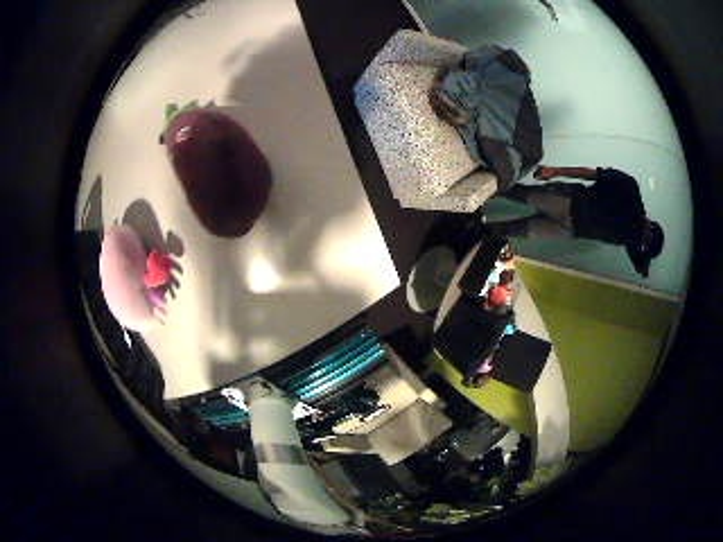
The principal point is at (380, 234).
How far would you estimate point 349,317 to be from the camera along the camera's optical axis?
0.789ft

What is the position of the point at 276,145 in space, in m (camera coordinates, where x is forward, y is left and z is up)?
(0.165, 0.123, 0.099)

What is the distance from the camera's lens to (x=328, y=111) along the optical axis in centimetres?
18.8

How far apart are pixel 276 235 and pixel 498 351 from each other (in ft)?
3.550

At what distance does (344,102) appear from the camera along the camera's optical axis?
0.869 metres

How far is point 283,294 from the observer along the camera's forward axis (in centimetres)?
19.0

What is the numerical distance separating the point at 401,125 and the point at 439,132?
189 mm

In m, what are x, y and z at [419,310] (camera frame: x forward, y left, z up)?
(1.385, -0.325, -0.708)

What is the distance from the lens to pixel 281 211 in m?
0.180

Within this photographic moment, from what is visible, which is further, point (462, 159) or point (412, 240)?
point (412, 240)

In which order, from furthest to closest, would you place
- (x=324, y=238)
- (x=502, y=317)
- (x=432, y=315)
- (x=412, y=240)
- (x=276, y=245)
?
(x=432, y=315), (x=412, y=240), (x=502, y=317), (x=324, y=238), (x=276, y=245)

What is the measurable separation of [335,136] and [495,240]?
38.24 inches

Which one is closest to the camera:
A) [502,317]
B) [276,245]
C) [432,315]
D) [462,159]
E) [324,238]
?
[276,245]

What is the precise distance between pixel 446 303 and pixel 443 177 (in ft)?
2.107

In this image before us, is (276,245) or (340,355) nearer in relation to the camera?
(276,245)

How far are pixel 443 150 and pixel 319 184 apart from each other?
0.719 metres

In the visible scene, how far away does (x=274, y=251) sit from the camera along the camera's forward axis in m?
0.180

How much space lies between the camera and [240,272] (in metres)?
0.161

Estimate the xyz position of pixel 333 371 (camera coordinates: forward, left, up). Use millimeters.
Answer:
(282, 103, -299)

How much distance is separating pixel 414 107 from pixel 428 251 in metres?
1.034

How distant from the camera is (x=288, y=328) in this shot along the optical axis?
19.5cm

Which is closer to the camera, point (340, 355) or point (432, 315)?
point (340, 355)

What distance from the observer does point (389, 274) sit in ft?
0.877
